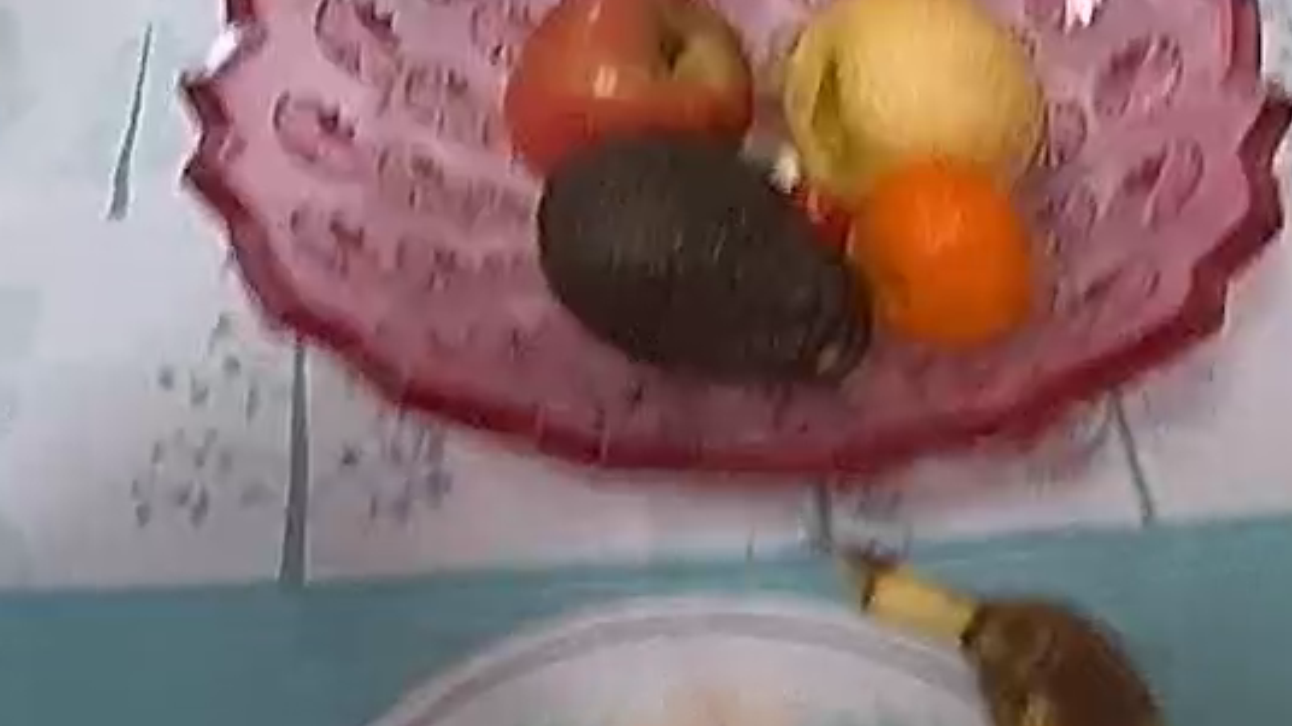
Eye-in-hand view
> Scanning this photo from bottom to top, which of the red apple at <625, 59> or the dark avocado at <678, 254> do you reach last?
the red apple
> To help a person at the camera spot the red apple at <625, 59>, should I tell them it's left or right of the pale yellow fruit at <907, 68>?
left
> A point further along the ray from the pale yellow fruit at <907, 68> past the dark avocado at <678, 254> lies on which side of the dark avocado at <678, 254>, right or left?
left
